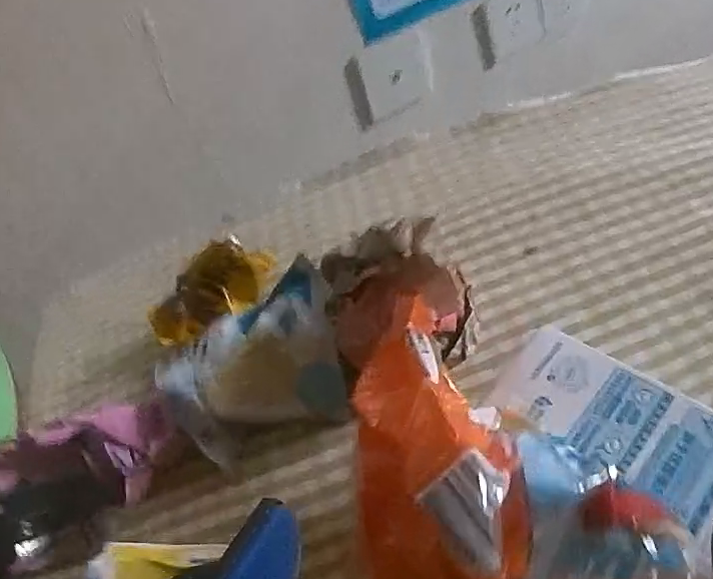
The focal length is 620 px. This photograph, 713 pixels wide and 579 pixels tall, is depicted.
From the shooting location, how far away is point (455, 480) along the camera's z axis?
0.413ft

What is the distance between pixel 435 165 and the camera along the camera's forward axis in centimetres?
35.5

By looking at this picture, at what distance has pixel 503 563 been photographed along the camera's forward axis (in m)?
0.116

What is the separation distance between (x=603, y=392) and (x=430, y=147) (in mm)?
218

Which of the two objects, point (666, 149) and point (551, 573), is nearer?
point (551, 573)

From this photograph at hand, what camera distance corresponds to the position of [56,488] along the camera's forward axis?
20.7 centimetres

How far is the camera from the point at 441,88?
2.335 ft

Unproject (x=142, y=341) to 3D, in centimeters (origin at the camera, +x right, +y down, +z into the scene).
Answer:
(-12.5, 2.7, 34.1)

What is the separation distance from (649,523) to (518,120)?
0.286 m

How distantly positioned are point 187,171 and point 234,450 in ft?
1.336

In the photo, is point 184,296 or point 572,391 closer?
point 572,391

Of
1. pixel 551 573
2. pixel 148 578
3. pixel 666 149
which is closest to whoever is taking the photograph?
pixel 551 573

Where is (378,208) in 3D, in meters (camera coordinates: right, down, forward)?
(0.011, -0.045, 0.344)

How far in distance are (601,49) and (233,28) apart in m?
0.541

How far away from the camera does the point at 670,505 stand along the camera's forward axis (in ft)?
0.510

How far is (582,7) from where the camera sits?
0.741 m

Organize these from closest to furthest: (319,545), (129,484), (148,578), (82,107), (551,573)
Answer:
(551,573)
(148,578)
(319,545)
(129,484)
(82,107)

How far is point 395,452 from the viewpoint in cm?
17.4

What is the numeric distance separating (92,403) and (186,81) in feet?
1.138

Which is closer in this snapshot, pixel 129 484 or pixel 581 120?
pixel 129 484

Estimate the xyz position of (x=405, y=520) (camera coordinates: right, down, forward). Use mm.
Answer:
(13, 69, 177)

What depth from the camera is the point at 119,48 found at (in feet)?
1.649

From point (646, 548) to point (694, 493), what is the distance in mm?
39
